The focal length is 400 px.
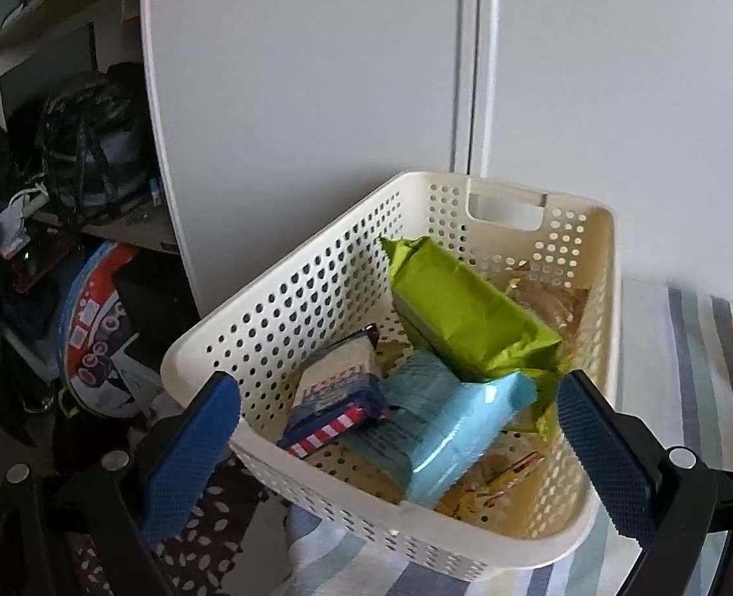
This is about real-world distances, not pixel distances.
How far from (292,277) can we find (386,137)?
0.697 ft

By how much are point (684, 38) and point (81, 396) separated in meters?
1.211

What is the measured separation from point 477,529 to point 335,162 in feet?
1.289

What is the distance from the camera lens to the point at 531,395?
159mm

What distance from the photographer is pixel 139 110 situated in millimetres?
715

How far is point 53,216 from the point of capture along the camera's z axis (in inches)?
32.13

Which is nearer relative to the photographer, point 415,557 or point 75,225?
point 415,557

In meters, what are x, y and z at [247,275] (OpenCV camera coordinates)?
(-0.178, -0.032, 0.584)

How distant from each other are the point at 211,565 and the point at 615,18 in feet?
2.766

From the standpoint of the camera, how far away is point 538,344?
17.2 centimetres

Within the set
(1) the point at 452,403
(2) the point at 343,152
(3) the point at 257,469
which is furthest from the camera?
(2) the point at 343,152

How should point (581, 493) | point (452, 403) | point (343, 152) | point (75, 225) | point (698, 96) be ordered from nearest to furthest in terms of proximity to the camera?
point (581, 493)
point (452, 403)
point (698, 96)
point (343, 152)
point (75, 225)

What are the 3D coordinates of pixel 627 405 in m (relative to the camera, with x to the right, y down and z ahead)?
(0.194, 0.086, 0.250)

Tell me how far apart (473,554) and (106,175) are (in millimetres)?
865

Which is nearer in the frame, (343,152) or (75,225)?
(343,152)

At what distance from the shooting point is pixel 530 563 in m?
0.094

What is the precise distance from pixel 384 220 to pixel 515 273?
13.0 centimetres

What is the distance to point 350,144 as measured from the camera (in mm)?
406

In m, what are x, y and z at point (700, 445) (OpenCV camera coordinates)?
(0.245, 0.118, 0.208)

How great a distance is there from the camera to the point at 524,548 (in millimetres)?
99

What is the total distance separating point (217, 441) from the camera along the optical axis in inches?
3.71

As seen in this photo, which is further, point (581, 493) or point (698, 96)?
point (698, 96)

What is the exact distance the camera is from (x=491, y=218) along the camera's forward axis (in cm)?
35.1
